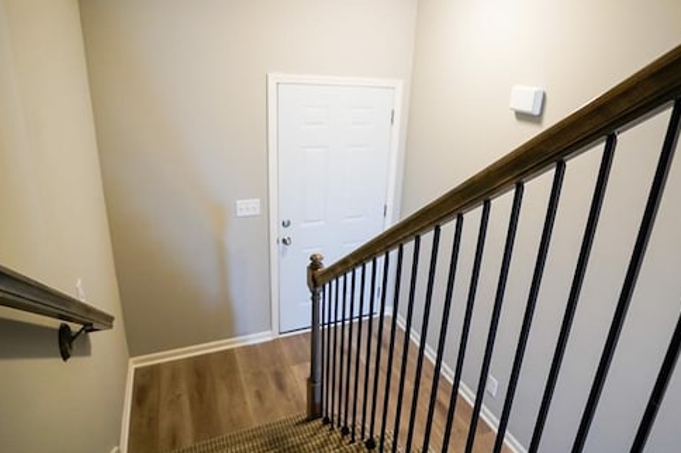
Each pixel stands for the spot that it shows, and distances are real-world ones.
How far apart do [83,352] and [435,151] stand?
2.35 meters

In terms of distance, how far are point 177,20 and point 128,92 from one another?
1.70 ft

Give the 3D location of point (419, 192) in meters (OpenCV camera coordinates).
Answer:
(0.63, -0.28, 3.25)

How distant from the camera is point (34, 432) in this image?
1.29 meters

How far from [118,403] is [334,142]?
7.01 feet

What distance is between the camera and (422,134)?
123 inches

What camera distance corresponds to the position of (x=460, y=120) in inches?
106

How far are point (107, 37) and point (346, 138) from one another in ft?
5.27

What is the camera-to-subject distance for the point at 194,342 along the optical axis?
3341mm

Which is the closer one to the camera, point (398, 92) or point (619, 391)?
point (619, 391)

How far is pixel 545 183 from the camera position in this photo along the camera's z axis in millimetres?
2086

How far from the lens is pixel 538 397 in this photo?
235 cm

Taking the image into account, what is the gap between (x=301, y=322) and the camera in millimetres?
3648

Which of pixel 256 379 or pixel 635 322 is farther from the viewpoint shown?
pixel 256 379

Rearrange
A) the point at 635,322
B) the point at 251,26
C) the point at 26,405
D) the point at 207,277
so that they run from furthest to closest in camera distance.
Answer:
the point at 207,277
the point at 251,26
the point at 635,322
the point at 26,405

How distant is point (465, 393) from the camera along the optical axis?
118 inches

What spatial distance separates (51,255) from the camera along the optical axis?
1589mm

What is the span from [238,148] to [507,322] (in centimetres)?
207

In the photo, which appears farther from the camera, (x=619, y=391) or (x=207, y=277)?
(x=207, y=277)

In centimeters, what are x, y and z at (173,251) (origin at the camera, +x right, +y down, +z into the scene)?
(-114, 16, 301)

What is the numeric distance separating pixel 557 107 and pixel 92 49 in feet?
8.31

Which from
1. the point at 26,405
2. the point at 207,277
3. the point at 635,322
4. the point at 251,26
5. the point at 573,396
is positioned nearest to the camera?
the point at 26,405

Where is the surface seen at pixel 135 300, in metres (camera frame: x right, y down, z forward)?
(-1.39, 0.50, 3.05)
